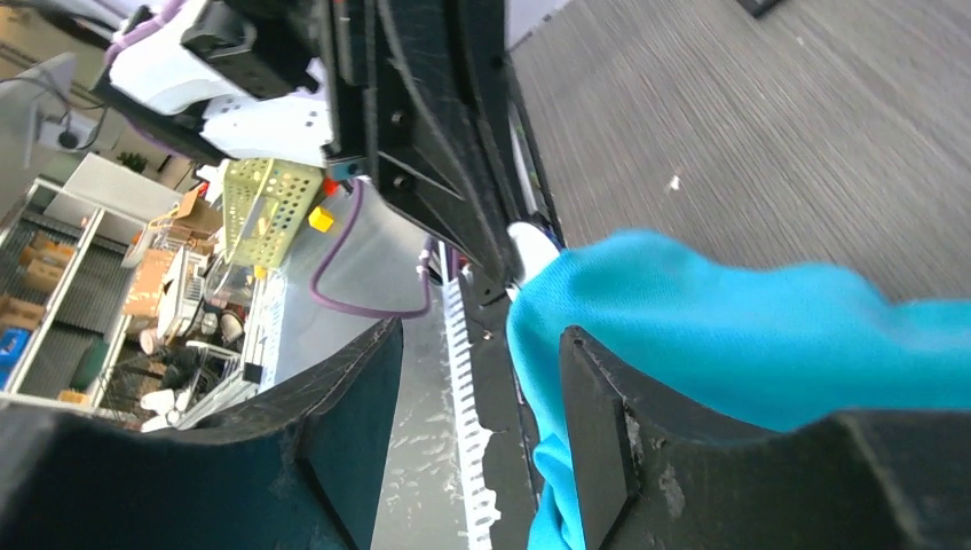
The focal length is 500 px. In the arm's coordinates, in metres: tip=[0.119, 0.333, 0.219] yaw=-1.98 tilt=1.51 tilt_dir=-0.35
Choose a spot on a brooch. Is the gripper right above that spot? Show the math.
Brooch: at (530, 245)
Going straight down, the gripper lands at: (531, 361)
Error right in the picture ≈ 0.009 m
Error up in the picture ≈ 0.039 m
Picture right, in the arm's axes = (cos(yaw), sin(yaw)) = (cos(-1.98), sin(-1.98)) = (-0.398, -0.917)
Picture up, in the arm's axes = (-sin(yaw), cos(yaw)) = (0.917, -0.398)
Move = error right × picture right + error up × picture up = 0.009 × (-0.398, -0.917) + 0.039 × (0.917, -0.398) = (0.032, -0.024) m
Target = tip + move = (0.119, 0.333) + (0.032, -0.024) = (0.151, 0.309) m
Distance to move = √(0.032² + (-0.024)²) = 0.040 m
Lined up (within 0.02 m)? 0.040 ≥ 0.02, so no
